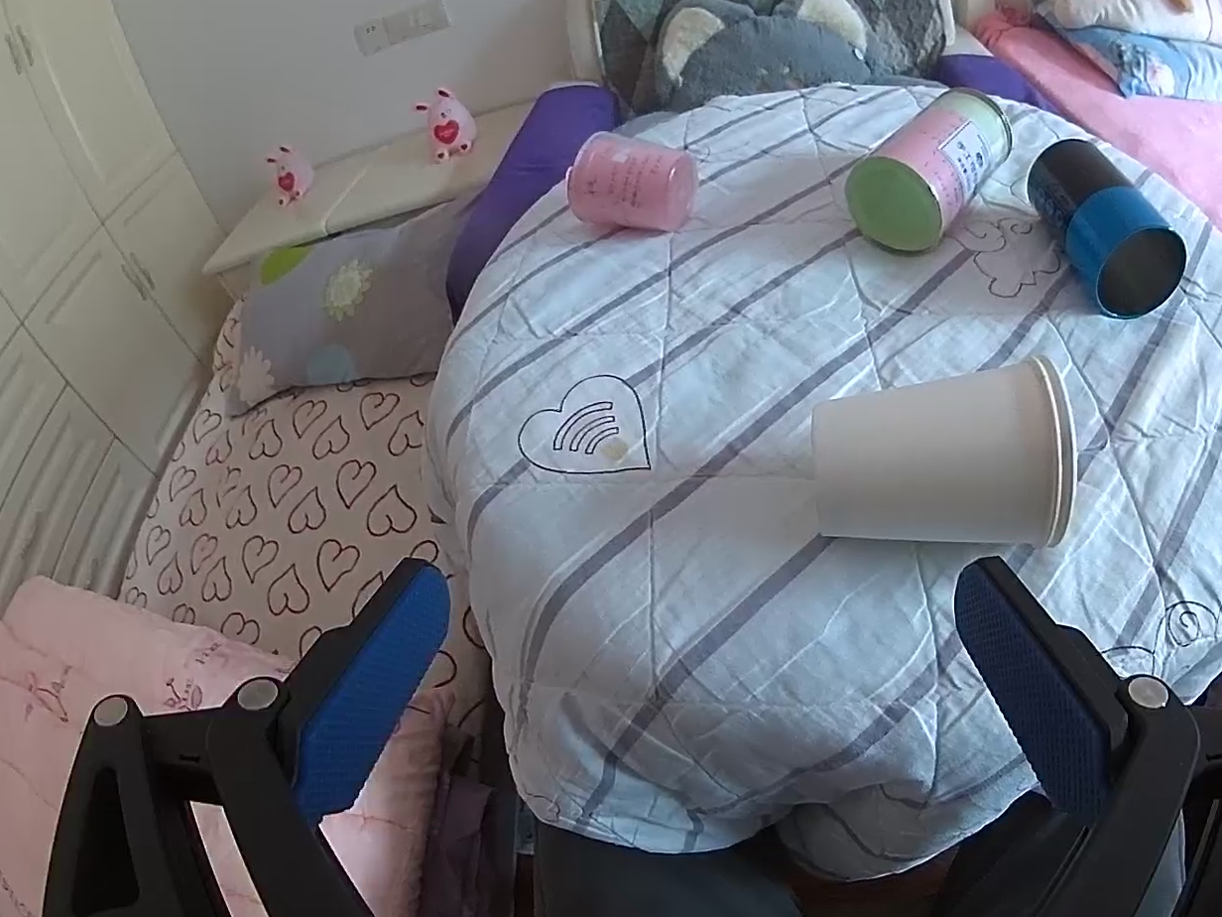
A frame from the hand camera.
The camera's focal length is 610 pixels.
**In terms of the image's left and right, which way does the pink jar at 620,180 go to reach the beige paper cup at 972,457?**
right

**The pink jar at 620,180 is the target. Does the beige paper cup at 972,457 need to go farther from the camera or closer to it to reach it? Answer with one word.**
farther

**Judging by the image, which way, down or up, should the beige paper cup at 972,457 go to reach the pink jar at 620,180?**
up

